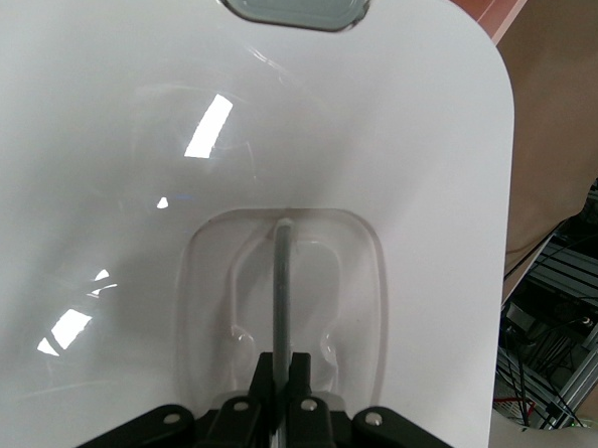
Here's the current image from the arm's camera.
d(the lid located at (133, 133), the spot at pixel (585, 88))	0.822 m
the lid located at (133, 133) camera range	0.179 m
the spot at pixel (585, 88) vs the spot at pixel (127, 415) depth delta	0.508 m
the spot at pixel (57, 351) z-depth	0.185 m
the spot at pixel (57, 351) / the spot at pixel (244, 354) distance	0.088 m
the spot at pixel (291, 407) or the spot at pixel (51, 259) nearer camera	the spot at pixel (291, 407)
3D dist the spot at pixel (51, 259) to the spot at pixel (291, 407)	0.133 m
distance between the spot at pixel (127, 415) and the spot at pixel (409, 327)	0.154 m
